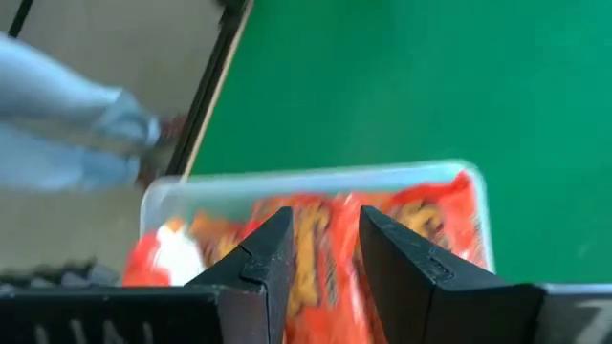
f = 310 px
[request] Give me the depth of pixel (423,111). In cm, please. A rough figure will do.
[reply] Roughly 29 cm
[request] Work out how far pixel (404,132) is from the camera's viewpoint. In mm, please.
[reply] Roughly 290 mm
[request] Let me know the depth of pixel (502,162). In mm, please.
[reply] Roughly 270 mm
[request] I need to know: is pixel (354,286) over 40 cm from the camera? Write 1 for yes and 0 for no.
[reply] 0
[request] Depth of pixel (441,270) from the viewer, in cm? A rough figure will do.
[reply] Roughly 6 cm
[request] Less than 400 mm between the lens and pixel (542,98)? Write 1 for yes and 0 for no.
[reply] 1
